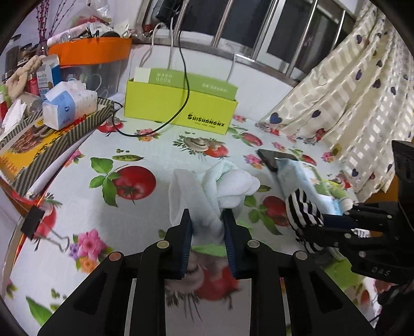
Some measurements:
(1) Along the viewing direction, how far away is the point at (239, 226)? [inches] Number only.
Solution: 3.7
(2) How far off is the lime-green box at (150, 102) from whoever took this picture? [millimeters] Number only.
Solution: 330
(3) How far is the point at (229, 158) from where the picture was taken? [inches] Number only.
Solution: 13.2
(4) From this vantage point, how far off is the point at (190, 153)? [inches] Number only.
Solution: 12.1
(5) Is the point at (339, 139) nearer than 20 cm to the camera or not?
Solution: No
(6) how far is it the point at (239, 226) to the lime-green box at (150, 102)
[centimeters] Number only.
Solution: 34.2
